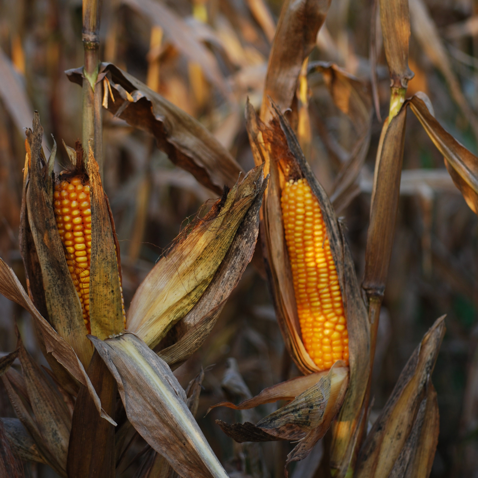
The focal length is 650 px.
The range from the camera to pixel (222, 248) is 55 centimetres.
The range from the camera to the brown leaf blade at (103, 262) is 52 centimetres.
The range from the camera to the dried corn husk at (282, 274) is 60 centimetres.
